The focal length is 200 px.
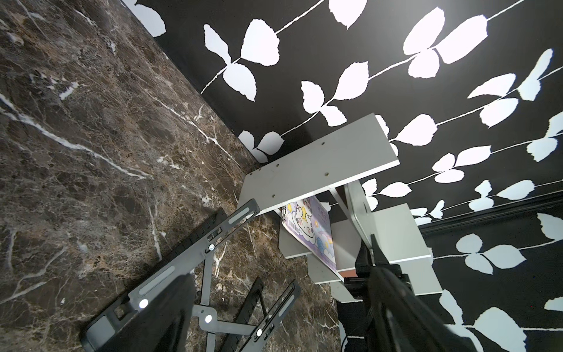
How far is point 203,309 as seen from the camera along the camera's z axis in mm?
294

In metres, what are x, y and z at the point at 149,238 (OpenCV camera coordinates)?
(-0.196, 0.097, 0.304)

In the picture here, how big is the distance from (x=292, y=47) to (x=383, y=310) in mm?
519

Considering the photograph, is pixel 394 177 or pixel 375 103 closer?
pixel 375 103

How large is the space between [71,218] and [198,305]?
195mm

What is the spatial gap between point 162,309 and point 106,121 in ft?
1.148

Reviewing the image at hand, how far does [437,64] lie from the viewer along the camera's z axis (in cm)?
47.1

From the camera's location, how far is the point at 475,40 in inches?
17.16

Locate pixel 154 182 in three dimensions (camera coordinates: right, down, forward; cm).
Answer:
(-21.1, 1.9, 34.1)

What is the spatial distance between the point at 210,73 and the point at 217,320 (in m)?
0.522

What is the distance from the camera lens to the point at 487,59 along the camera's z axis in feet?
1.493

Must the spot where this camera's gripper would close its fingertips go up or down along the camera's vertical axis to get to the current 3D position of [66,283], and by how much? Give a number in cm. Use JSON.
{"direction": "down", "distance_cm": 6.7}

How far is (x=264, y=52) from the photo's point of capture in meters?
0.491

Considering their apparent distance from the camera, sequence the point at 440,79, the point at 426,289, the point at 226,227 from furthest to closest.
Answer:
the point at 426,289, the point at 440,79, the point at 226,227

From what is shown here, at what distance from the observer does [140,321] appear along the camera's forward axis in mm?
66

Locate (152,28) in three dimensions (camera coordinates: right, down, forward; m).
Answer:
(-0.301, -0.324, 0.477)

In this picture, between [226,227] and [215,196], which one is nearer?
[226,227]

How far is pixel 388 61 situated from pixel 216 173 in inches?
19.26

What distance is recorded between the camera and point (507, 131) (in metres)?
0.557

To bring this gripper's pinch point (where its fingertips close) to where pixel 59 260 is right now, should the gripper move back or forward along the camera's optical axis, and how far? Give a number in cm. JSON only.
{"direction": "forward", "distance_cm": 12.5}

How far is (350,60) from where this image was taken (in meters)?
0.485

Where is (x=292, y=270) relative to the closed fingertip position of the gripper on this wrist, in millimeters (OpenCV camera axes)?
(49, 239, 514)

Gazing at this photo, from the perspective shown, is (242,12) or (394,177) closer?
(242,12)

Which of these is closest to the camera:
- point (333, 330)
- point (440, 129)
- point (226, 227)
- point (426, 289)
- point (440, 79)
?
point (226, 227)

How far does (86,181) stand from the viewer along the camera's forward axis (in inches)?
10.40

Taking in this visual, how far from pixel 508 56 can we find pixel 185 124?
749 mm

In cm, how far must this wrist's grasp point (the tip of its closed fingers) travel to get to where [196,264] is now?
24.6
